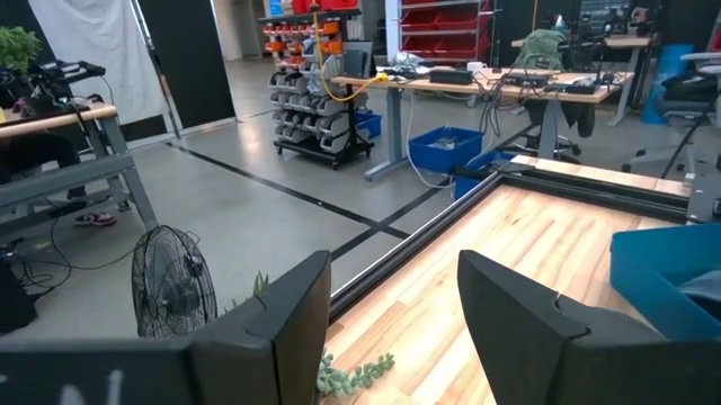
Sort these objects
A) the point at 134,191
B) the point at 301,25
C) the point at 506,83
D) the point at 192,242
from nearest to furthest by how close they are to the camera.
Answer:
the point at 192,242, the point at 506,83, the point at 134,191, the point at 301,25

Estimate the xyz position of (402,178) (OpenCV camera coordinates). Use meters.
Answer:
(0.326, -0.232, 3.039)

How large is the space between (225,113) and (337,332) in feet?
16.306

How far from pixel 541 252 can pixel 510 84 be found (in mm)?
1723

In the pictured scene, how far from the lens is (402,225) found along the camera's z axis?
237.1 cm

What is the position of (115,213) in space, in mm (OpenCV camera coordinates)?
(-1971, 56, 2872)

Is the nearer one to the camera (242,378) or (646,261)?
(242,378)

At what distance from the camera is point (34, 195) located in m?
2.035

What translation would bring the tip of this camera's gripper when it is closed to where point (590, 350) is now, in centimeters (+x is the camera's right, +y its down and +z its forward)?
(2.3, 0.2, -5.6)

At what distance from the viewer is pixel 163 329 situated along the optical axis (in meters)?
1.337

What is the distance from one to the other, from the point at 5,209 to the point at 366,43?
246.4cm

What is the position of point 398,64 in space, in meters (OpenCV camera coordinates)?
(0.267, -1.089, 2.796)

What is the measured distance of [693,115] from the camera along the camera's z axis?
7.932 feet

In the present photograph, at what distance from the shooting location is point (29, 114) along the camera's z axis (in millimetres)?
2094

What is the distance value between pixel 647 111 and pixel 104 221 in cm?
485.7

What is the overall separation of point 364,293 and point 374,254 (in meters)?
1.610

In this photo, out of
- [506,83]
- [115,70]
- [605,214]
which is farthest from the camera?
[115,70]

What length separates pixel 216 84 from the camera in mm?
4663

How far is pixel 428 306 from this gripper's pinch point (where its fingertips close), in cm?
38.6

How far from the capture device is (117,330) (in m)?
1.760

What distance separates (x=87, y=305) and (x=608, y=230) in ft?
7.812

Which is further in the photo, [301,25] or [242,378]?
[301,25]

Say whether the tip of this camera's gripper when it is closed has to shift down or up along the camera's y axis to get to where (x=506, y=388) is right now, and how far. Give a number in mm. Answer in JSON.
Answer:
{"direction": "down", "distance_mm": 20}

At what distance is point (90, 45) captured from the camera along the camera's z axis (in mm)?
3697

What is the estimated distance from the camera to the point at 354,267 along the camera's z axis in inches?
79.65

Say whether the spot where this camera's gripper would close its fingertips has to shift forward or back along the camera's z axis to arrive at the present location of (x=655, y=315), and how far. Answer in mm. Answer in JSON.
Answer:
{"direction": "forward", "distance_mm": 295}

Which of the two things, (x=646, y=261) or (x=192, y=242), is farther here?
(x=192, y=242)
